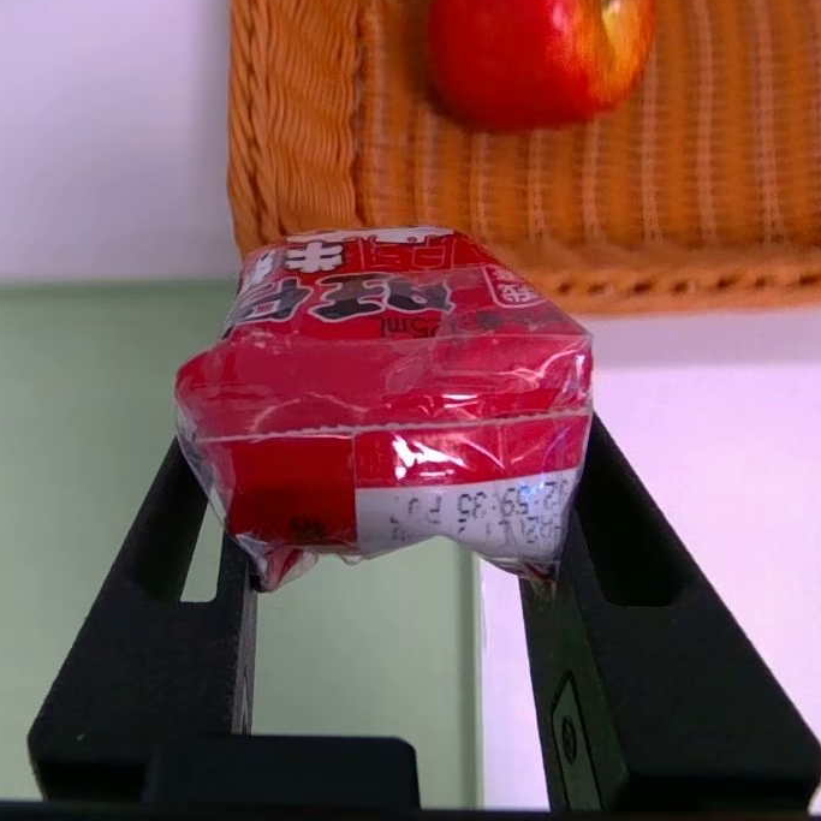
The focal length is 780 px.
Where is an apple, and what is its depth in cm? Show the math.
Pixel: (540, 35)
Edges: (428, 42), (650, 42)
Size in the image = 650 - 428 = 222 px
Physical size ≈ 7.8 cm
Distance = focal length × physical size / size in the image = 780 × 7.8 / 222 = 27.4 cm
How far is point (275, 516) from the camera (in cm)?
8.0
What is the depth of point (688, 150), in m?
0.320
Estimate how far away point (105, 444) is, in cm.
34.2
